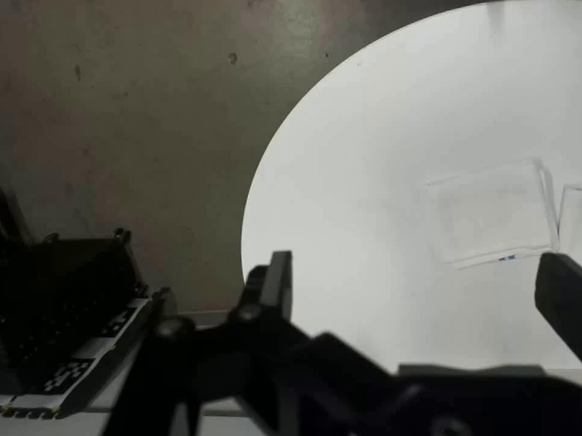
the towel at pixel (x=490, y=211) width across: 8 inches
the towel at pixel (x=490, y=211) range from camera: 28 inches
